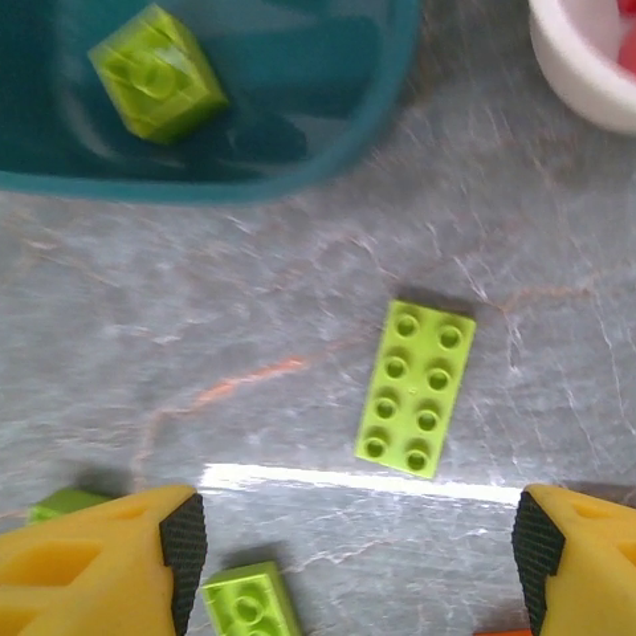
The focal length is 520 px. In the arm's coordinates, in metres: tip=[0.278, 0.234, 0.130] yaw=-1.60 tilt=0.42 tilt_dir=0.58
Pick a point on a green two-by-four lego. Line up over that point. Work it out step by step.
Green two-by-four lego: pixel (414, 386)
Where the gripper would land: (425, 381)
Error right in the picture ≈ -0.004 m
Error up in the picture ≈ -0.003 m
Picture right, in the arm's axes = (cos(yaw), sin(yaw)) = (cos(-1.60), sin(-1.60)) = (-0.029, -1.000)
Picture up, in the arm's axes = (-sin(yaw), cos(yaw)) = (1.000, -0.029)
Move = error right × picture right + error up × picture up = -0.004 × (-0.029, -1.000) + (-0.003) × (1.000, -0.029) = (-0.003, 0.004) m
New position = tip + move = (0.278, 0.234) + (-0.003, 0.004) = (0.275, 0.238) m
Distance to move = √((-0.003)² + 0.004²) = 0.005 m
Lined up before the move (within 0.02 m)? 0.005 < 0.02, so yes
